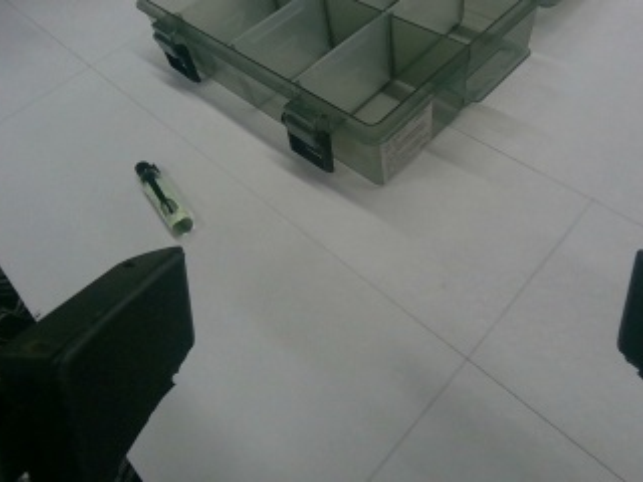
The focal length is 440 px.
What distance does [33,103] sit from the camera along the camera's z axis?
296 millimetres

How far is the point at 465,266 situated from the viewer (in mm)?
178

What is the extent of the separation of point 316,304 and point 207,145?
11.7 cm

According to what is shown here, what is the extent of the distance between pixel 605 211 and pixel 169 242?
0.652 feet

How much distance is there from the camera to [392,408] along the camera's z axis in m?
0.16

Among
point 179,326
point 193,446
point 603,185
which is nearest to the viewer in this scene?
point 179,326

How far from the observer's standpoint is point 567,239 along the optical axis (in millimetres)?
175

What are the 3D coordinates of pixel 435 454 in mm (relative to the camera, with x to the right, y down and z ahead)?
(39, 73, 145)

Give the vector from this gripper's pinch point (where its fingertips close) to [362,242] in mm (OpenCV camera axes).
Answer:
(-1, -6, 83)

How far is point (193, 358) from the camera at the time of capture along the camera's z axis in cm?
18.1

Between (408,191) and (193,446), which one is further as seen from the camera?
(408,191)

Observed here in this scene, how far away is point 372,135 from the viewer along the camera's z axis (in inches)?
6.84

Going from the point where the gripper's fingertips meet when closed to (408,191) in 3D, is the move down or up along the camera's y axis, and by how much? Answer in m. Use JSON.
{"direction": "up", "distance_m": 0.030}

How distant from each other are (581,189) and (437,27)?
0.409ft

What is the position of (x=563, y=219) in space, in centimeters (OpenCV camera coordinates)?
(10.5, -0.9, 18.0)

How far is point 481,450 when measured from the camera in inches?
5.62

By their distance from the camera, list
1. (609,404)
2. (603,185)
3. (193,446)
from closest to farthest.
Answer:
(609,404)
(193,446)
(603,185)

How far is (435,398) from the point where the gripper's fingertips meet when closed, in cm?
7.0

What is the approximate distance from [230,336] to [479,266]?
0.351 feet

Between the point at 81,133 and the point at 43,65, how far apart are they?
0.294ft

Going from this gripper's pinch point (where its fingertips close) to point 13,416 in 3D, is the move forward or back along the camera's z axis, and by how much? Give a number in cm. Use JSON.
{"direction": "back", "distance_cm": 5.2}

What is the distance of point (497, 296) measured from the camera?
0.554 feet

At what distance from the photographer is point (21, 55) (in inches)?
13.02

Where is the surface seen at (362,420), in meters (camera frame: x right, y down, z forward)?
(0.015, 0.065, 0.156)

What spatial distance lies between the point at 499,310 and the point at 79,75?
0.30 meters

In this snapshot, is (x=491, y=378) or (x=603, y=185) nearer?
(x=491, y=378)

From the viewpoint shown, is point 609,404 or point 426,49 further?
point 426,49
